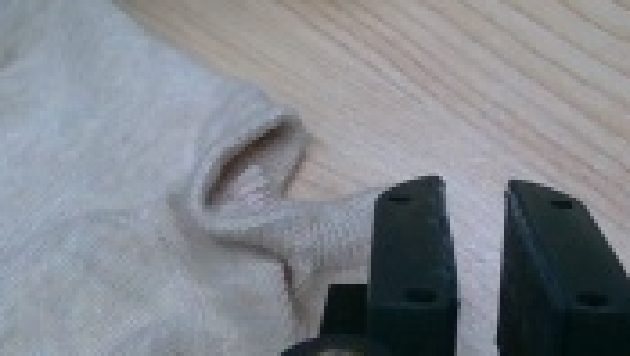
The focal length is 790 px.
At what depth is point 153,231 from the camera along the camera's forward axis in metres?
0.15

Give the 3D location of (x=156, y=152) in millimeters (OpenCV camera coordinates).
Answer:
(-32, -5, 165)

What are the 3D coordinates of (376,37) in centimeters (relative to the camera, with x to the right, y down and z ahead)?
(1.5, -3.3, 18.5)

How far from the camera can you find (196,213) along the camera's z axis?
144 millimetres

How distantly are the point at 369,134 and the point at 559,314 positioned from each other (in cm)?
9.7

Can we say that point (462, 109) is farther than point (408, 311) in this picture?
Yes

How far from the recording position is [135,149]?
0.549 ft

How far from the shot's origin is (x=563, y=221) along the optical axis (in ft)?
0.29

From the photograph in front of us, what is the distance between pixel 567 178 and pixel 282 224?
0.06 m

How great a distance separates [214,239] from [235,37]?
2.57 inches

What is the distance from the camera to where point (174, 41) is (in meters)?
0.19

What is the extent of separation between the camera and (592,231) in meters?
0.09

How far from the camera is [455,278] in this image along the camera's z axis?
8.1 centimetres

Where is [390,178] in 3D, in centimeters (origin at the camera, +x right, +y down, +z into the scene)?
(1.6, 0.0, 16.0)

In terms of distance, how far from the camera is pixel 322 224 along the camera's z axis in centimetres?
14.1

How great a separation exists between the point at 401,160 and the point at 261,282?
4.2cm

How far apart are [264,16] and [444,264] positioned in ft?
0.41

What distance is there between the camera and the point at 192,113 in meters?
0.17

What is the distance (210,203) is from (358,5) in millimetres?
70
